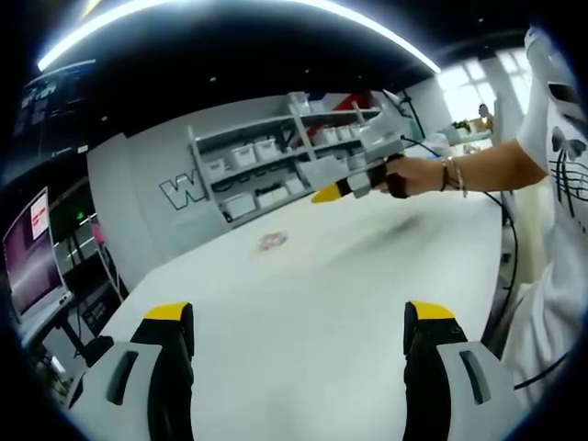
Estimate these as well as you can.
closer to camera (the point at column 273, row 380 vs the bag @ column 274, row 241):
The point at column 273, row 380.
the point at column 194, row 163 z-depth:
2.53 meters.
the point at column 366, row 249 → the bag @ column 274, row 241 length:
0.29 meters.
the point at column 246, row 149 distance from lens:
2.24 meters.
depth at the point at column 163, row 125:
2.23 meters.
the point at column 457, row 268 ↔ the point at column 246, row 149 distance:
2.42 meters.
Distance (the point at column 194, row 163, the point at column 163, row 125):
0.88 meters.
